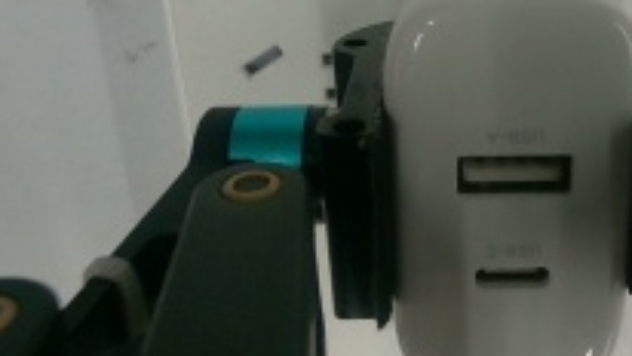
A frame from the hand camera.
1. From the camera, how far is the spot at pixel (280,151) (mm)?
~78mm
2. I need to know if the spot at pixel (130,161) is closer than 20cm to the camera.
Yep
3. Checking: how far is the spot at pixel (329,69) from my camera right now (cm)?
~11.8cm
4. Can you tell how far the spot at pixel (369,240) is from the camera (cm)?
~7.8cm
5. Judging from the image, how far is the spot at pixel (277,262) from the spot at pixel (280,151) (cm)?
~1.8cm
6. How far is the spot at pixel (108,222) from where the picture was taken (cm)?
~17.0cm
